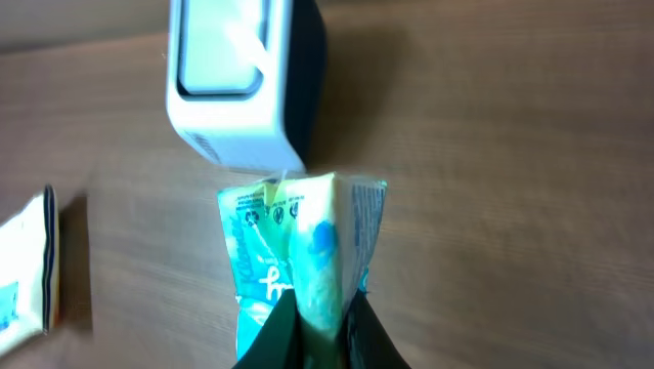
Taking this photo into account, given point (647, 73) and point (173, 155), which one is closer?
point (647, 73)

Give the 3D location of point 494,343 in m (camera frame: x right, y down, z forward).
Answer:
(0.082, 0.078, 0.162)

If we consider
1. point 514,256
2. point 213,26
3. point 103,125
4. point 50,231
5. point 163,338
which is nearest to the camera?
point 514,256

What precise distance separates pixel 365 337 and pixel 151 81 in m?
0.355

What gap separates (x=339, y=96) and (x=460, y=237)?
12.7 cm

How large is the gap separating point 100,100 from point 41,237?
0.159m

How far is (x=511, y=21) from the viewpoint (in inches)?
8.22

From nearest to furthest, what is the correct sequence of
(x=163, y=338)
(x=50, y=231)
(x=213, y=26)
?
(x=213, y=26) < (x=163, y=338) < (x=50, y=231)

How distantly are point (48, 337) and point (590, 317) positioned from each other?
1.275 ft

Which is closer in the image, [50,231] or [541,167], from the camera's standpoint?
[541,167]

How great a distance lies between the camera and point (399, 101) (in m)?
0.222

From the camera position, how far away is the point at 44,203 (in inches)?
11.60

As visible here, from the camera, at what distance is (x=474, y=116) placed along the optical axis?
200 millimetres

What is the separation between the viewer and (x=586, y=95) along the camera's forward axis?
0.590 feet

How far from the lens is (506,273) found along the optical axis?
170 mm

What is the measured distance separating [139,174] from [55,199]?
119 mm

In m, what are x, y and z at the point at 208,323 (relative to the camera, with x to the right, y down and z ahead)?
(-0.081, 0.095, 0.226)

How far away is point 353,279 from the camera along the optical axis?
8.3 cm

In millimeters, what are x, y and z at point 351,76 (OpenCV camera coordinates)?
(18, -79, 242)

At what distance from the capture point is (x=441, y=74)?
216 mm

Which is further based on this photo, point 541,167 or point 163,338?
point 163,338

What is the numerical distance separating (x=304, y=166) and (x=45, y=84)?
1.379 ft

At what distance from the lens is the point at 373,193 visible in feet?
0.322
